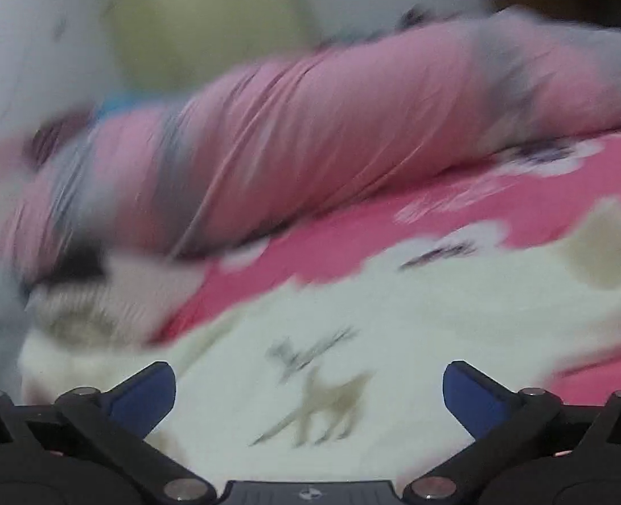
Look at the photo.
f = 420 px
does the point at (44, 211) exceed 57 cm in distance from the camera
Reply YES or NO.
YES
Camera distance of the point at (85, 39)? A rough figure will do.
Roughly 185 cm from the viewpoint.
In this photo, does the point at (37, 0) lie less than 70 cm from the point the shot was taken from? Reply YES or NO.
NO
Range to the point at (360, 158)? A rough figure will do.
It's 74 cm away.
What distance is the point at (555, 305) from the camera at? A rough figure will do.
34 cm from the camera.
